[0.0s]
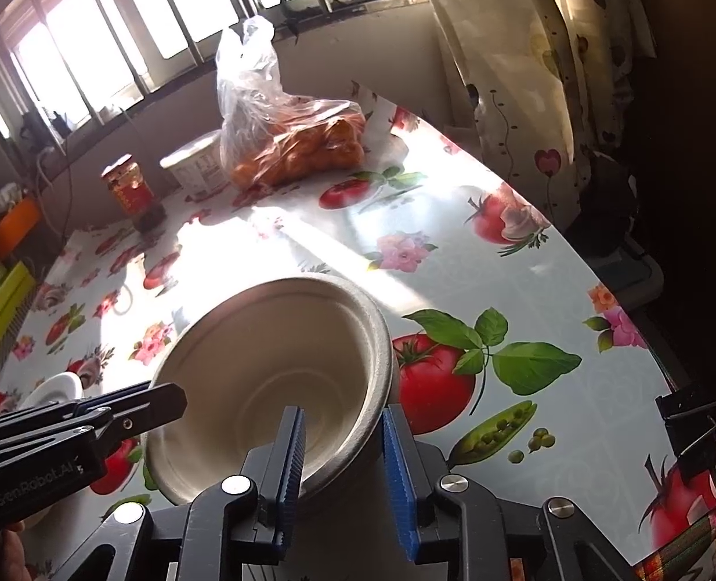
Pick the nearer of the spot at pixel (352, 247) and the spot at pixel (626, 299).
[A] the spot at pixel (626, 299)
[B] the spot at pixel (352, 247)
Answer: [B] the spot at pixel (352, 247)
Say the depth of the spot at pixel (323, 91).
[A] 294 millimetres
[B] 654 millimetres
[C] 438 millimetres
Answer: [B] 654 millimetres
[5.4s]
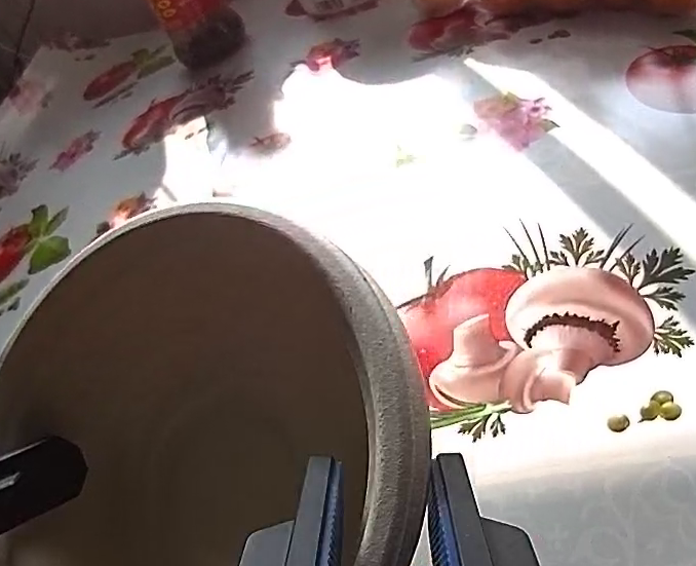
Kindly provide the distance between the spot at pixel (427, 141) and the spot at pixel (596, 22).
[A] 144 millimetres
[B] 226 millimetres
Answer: [A] 144 millimetres
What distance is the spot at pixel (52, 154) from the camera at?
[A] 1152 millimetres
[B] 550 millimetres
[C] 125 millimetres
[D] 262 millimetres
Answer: [B] 550 millimetres
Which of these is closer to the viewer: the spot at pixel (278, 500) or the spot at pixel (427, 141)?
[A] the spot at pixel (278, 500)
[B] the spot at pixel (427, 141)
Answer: [A] the spot at pixel (278, 500)
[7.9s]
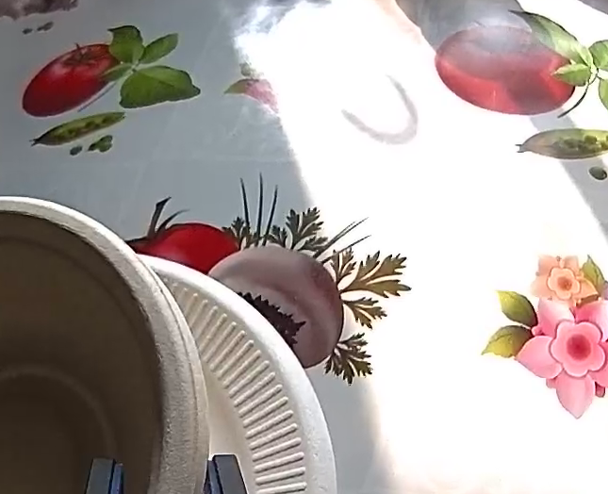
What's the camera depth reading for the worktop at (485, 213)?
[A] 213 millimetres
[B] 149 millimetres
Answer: [A] 213 millimetres
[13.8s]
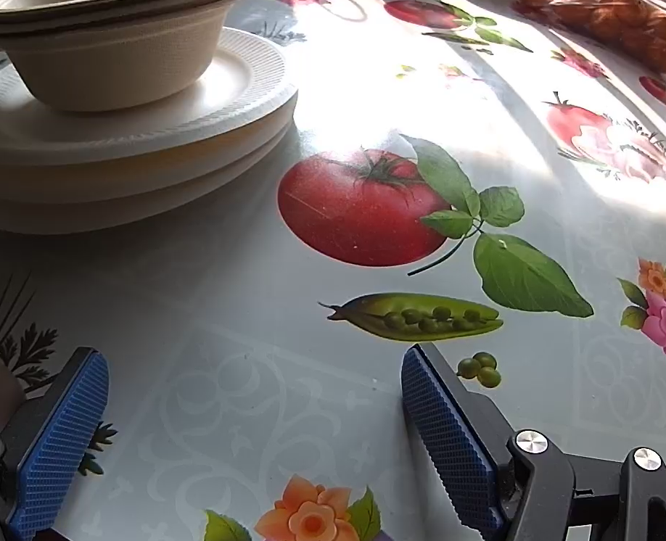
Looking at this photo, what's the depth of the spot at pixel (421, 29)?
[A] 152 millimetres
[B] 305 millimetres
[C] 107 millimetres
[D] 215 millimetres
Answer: [B] 305 millimetres
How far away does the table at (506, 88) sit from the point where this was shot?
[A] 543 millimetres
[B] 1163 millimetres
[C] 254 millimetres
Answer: [C] 254 millimetres
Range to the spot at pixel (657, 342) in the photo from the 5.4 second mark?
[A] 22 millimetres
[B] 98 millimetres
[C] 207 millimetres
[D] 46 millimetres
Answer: [C] 207 millimetres
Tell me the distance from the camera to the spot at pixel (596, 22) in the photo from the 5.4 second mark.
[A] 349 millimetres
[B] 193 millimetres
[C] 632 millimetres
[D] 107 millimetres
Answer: [A] 349 millimetres
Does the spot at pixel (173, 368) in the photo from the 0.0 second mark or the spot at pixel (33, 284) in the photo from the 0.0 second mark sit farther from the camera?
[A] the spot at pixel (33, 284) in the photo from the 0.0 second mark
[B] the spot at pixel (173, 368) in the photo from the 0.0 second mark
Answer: [A] the spot at pixel (33, 284) in the photo from the 0.0 second mark
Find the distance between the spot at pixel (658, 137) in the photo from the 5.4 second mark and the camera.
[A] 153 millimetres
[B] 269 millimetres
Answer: [B] 269 millimetres
